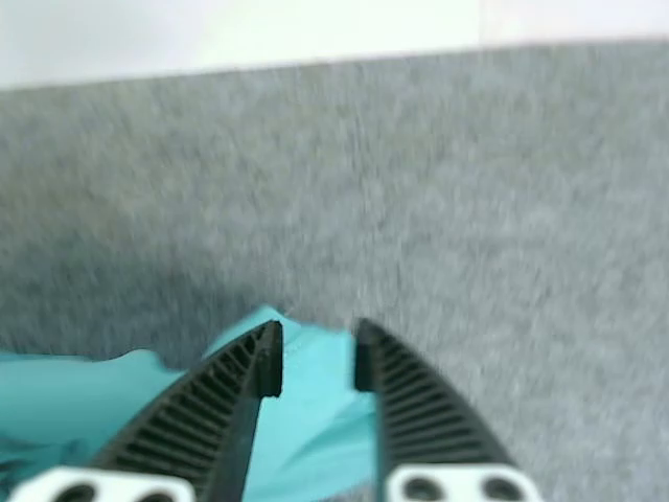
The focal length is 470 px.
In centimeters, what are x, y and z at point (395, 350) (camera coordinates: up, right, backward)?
(-2.6, 1.7, -11.7)

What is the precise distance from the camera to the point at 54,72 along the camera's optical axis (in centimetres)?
35.3

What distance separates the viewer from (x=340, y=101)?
35.5 cm

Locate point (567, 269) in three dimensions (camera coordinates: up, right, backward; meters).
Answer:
(-0.016, 0.157, -0.314)

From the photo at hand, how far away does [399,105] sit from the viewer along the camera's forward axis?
0.35 m

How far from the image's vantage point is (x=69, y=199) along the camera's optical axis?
326 millimetres

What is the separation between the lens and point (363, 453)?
0.877 feet

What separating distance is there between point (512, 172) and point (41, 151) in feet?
1.10

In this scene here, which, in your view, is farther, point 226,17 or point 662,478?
point 226,17

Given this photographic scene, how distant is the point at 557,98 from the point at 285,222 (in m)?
0.22

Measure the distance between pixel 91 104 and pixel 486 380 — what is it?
33.4 centimetres

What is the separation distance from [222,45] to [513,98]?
221 mm

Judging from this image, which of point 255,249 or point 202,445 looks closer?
point 202,445

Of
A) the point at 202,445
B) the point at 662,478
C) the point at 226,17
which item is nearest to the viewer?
the point at 202,445

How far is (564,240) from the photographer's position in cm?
32.1

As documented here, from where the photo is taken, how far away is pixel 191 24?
338 millimetres

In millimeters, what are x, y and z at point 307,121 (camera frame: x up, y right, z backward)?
(90, -15, -349)

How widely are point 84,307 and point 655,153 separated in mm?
406

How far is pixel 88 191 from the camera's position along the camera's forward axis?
32.8 cm

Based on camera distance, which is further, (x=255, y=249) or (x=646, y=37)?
(x=646, y=37)

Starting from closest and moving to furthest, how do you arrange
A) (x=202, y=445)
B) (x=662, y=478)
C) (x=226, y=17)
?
(x=202, y=445), (x=662, y=478), (x=226, y=17)

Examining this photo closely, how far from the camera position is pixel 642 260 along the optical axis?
317 mm

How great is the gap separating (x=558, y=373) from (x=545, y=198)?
11.8 centimetres
